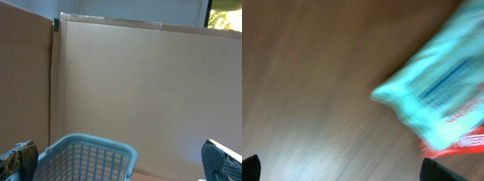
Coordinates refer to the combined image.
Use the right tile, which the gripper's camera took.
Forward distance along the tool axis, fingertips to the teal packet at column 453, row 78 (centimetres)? 8.0
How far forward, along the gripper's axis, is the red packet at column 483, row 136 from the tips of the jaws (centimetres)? 6.3
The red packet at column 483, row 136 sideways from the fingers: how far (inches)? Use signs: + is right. +5.1
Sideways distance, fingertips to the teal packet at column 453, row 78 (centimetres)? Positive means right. +9.9
